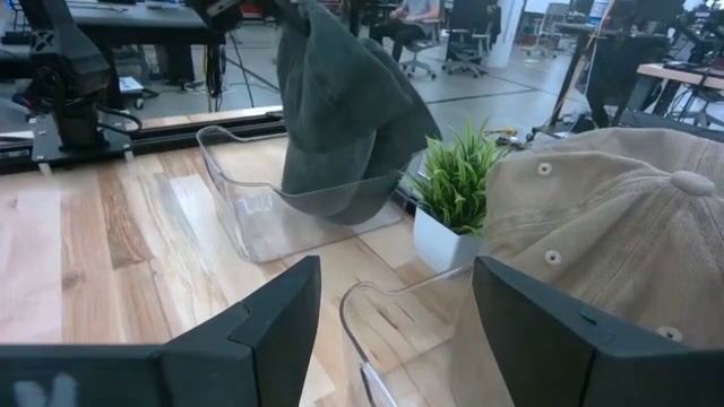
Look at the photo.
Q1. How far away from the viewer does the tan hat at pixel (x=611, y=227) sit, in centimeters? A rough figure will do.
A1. Around 19 centimeters

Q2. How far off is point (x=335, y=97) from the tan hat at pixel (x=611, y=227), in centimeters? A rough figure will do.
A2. Around 26 centimeters

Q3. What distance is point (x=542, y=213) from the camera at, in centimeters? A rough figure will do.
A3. Around 23 centimeters

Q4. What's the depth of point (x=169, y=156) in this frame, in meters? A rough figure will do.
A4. Around 0.62 meters

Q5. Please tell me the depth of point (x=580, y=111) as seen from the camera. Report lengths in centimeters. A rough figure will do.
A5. Around 330 centimeters

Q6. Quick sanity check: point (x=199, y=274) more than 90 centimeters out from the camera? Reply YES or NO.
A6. NO

